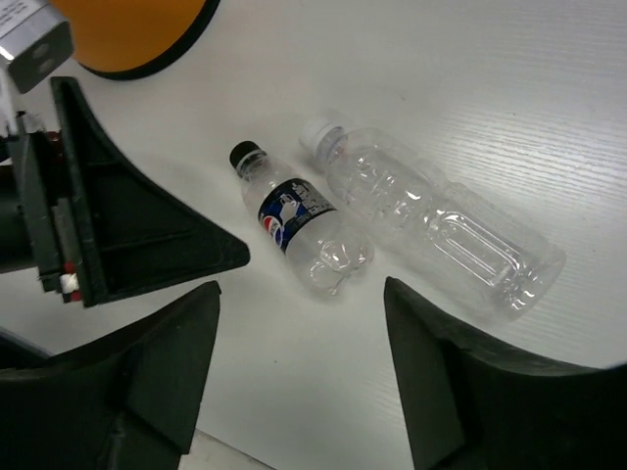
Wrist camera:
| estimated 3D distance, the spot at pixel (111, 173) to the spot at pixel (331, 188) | 17.3 cm |
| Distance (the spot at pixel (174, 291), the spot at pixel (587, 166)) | 37.2 cm |
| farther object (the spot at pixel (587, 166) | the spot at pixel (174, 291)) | the spot at pixel (174, 291) |
